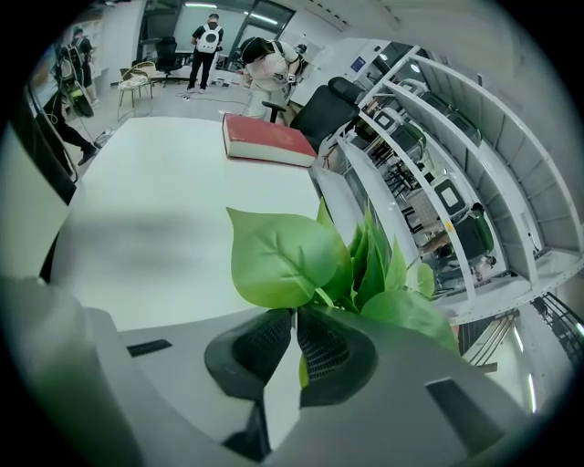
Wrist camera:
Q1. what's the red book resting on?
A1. the white table

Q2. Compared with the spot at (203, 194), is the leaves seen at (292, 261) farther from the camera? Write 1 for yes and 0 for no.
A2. 0

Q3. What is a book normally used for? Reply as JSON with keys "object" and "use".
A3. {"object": "book", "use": "reading"}

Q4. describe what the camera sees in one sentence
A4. A fisheye view over a white table with a thick red book and a green leafy plant by the gripper, with people, chairs and white shelving in the room behind.

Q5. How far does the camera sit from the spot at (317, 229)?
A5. 97 mm.

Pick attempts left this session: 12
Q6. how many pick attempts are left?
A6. 12 pick attempts

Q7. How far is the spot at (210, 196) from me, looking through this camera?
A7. 240 mm.

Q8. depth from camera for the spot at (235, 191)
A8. 272 mm.

